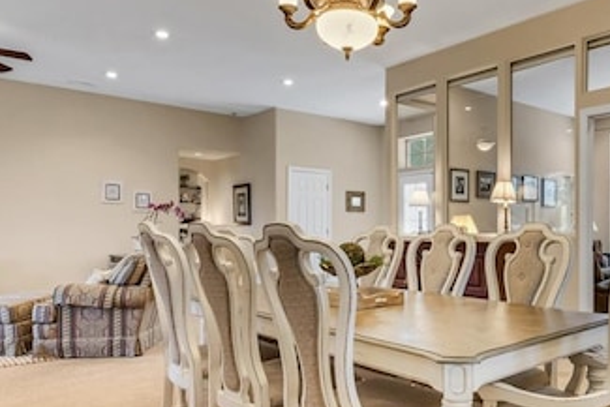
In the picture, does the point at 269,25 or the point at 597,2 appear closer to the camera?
the point at 597,2

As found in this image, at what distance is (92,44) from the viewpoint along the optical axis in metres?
6.13

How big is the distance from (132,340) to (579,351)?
417cm

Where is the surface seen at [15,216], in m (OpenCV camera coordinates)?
(-3.59, 0.17, 7.71)

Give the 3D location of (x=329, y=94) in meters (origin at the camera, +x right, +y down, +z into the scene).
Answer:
(0.40, -1.58, 7.84)

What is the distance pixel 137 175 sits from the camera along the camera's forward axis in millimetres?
8557

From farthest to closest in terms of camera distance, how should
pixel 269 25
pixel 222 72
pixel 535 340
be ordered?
1. pixel 222 72
2. pixel 269 25
3. pixel 535 340

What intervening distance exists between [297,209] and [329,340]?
23.0 ft

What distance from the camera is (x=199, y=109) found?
914 cm

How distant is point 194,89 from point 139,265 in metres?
3.41

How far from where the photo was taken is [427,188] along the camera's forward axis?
6.85m

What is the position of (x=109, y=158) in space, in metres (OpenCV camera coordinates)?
(-2.69, -0.65, 8.36)

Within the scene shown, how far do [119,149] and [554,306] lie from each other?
718 centimetres

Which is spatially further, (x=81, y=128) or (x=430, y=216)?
(x=81, y=128)

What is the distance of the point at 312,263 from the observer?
1878 millimetres

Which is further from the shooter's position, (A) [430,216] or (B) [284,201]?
(B) [284,201]

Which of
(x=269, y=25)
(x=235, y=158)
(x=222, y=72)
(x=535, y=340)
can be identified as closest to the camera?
(x=535, y=340)

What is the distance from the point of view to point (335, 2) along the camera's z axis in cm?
265

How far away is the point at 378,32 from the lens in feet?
9.73

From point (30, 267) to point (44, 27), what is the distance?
3392mm

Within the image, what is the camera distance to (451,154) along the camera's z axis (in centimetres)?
564

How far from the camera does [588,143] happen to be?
415 centimetres

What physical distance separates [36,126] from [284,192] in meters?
3.38
